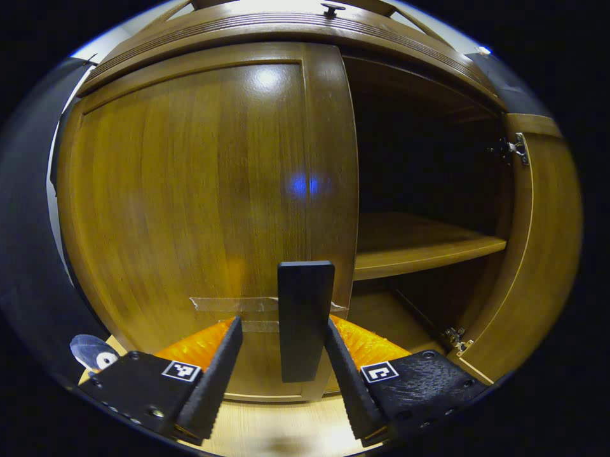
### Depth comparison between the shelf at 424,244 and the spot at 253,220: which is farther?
shelf at 424,244

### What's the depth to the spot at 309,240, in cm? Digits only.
12.4

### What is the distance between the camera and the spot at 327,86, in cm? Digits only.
9.7

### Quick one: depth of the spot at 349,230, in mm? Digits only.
124

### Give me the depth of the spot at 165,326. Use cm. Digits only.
13.2

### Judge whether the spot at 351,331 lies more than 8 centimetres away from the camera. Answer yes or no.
yes

